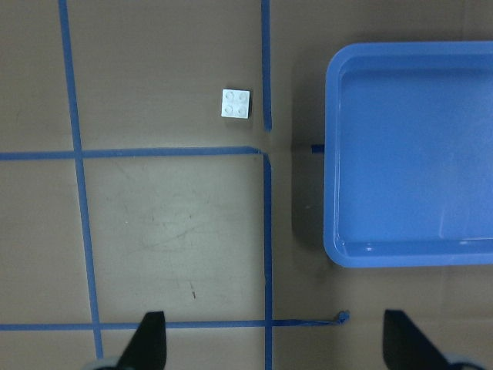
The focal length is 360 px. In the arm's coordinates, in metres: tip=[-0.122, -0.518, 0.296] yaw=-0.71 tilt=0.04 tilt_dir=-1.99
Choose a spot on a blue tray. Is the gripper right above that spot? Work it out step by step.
Blue tray: pixel (408, 202)
Spot straight below the gripper: (257, 195)
Offset right in the picture ≈ 0.197 m
Offset up in the picture ≈ -0.013 m
Picture right, in the arm's axes = (cos(yaw), sin(yaw)) = (cos(-0.71), sin(-0.71)) = (0.758, -0.652)
Picture up, in the arm's axes = (-sin(yaw), cos(yaw)) = (0.652, 0.758)
Move = offset right * picture right + offset up * picture up = 0.197 * (0.758, -0.652) + (-0.013) * (0.652, 0.758) = (0.141, -0.138) m
Goal = tip + move = (-0.122, -0.518) + (0.141, -0.138) = (0.019, -0.656) m
Distance to move = sqrt(0.141^2 + (-0.138)^2) = 0.197 m
Lined up (within 0.02 m)? 0.197 >= 0.02, so no
